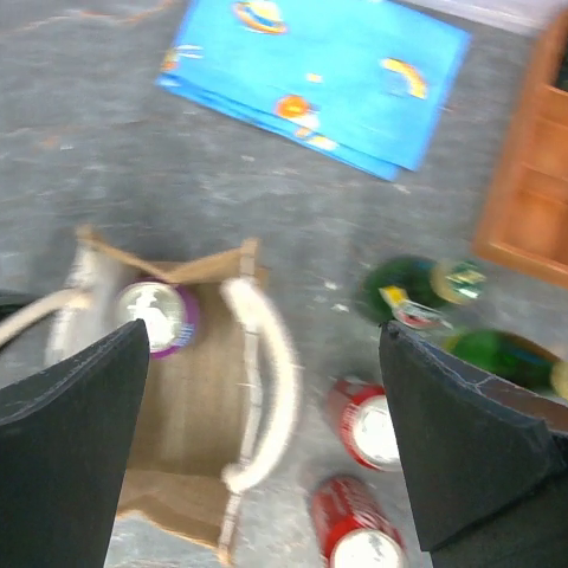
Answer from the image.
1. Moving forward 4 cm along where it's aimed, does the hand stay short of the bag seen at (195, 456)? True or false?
true
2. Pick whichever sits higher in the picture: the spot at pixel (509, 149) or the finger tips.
the spot at pixel (509, 149)
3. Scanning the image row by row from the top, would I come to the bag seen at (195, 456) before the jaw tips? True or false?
false
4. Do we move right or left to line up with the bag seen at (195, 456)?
left
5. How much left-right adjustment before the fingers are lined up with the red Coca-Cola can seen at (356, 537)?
6.8 cm to the right
